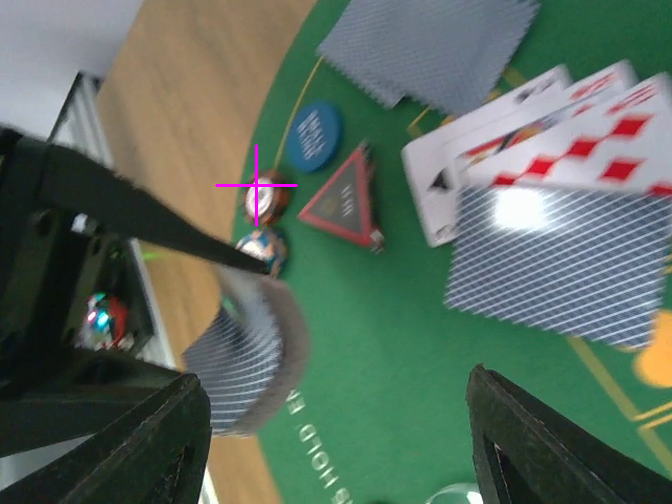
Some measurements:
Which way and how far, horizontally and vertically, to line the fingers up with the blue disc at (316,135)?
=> left: 1.5 cm, up: 2.0 cm
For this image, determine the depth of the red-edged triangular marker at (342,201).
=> approx. 25.2 cm
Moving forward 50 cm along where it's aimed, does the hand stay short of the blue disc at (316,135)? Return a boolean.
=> false
